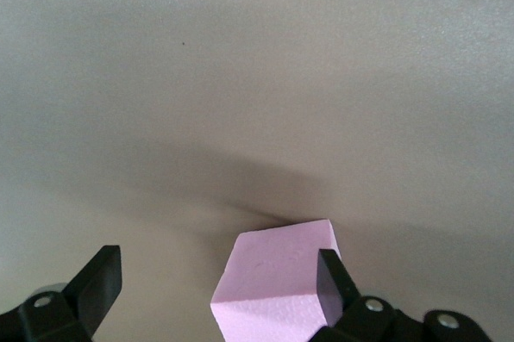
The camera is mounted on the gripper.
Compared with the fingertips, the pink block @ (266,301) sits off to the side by 2.2 cm to the right.
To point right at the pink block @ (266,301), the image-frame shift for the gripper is down.
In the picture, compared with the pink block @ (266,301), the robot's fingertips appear higher.
